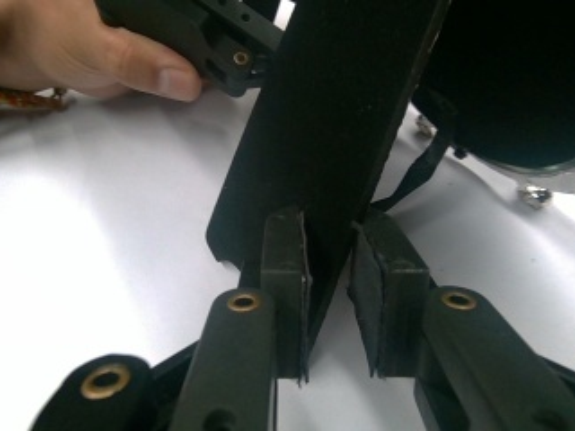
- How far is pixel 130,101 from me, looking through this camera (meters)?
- 0.244 m
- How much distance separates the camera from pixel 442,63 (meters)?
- 0.137 m
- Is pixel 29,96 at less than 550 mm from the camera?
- yep
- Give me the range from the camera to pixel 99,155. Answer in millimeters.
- 215 mm
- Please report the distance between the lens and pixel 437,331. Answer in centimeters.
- 6.4 cm
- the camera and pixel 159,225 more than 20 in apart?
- nope
